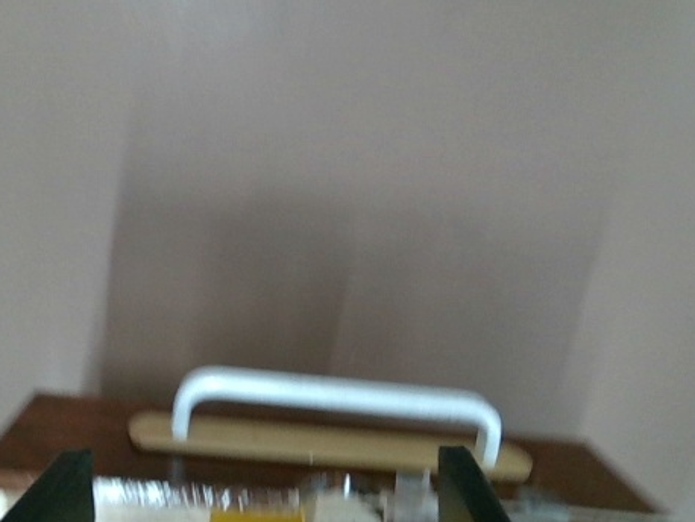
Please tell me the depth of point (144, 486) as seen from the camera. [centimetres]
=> 24.7
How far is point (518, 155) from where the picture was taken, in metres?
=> 0.421
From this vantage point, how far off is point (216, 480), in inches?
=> 10.2
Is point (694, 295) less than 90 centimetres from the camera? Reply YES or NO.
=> YES
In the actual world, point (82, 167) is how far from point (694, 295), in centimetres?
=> 46.3
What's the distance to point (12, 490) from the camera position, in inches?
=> 9.3
